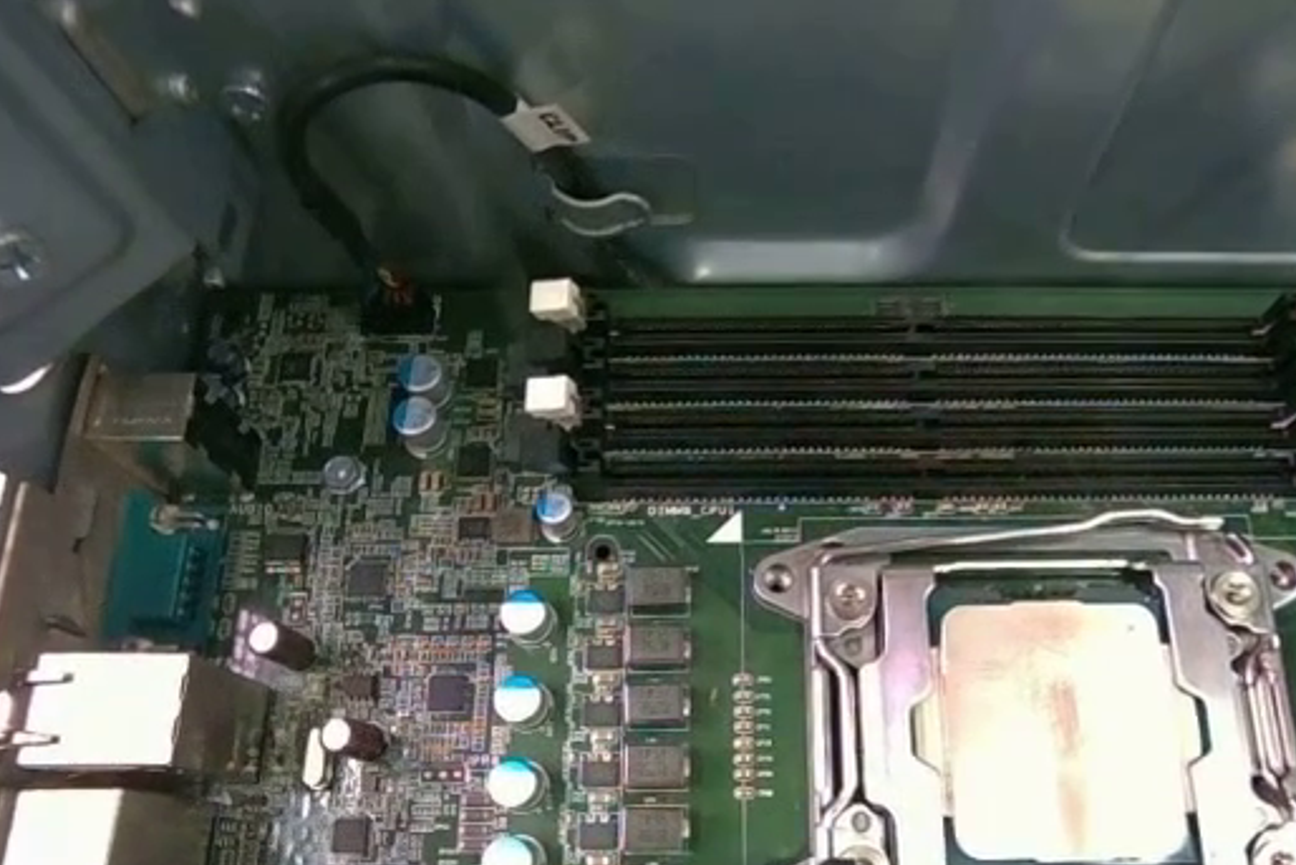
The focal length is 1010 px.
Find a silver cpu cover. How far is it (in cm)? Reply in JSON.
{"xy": [1060, 777], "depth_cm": 16.5}
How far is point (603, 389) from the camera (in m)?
0.186
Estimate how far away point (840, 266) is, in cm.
20.3
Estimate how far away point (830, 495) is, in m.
0.189
